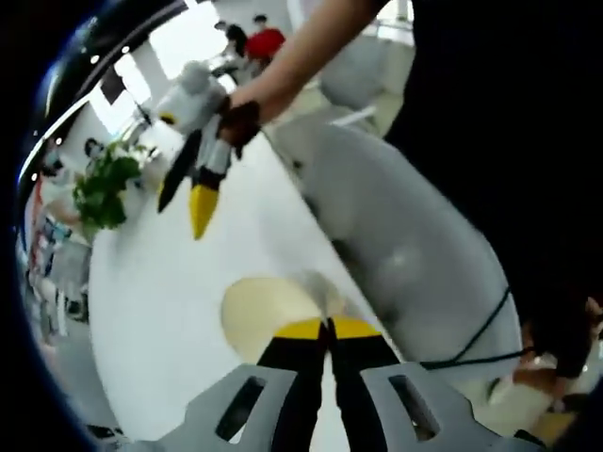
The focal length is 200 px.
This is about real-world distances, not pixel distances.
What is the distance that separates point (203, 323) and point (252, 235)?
206 millimetres

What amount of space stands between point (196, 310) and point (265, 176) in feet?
1.092

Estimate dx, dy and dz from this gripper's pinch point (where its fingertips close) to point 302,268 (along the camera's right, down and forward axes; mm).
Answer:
(-29, 12, 208)

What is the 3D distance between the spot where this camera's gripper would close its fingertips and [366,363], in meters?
0.063

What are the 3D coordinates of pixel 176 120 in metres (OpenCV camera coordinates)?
(-0.163, -0.125, 0.154)

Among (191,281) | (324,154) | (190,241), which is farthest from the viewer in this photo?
(190,241)

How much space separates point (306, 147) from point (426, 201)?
90.4 centimetres

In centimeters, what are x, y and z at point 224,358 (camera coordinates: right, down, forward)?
(-17.4, 22.7, 27.6)

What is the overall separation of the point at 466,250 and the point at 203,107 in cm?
32.2

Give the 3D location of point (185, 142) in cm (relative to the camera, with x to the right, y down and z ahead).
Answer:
(-18.1, -11.8, 20.1)

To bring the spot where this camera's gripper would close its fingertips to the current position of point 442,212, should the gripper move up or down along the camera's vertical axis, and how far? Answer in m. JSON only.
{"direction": "up", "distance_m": 0.072}

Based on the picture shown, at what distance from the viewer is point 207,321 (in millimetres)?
311

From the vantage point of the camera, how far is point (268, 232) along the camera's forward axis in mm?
374

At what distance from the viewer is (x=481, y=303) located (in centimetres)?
14.6

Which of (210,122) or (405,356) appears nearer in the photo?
(210,122)

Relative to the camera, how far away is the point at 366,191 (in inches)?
10.77

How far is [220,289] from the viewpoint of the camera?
0.336m

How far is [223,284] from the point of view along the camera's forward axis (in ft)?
1.115

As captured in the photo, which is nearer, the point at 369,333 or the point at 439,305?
the point at 369,333

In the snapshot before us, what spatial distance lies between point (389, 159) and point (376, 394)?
243mm

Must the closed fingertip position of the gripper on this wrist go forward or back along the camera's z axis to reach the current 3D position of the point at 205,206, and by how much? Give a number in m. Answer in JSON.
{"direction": "forward", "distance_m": 0.041}

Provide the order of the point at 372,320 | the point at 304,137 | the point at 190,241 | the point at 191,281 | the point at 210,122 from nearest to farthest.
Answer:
the point at 210,122
the point at 372,320
the point at 191,281
the point at 190,241
the point at 304,137

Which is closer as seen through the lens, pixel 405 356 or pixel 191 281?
pixel 405 356

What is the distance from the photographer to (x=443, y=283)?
19.8 centimetres

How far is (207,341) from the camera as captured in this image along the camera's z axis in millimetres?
293

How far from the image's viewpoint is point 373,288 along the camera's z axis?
0.307 metres

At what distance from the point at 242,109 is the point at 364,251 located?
264 mm
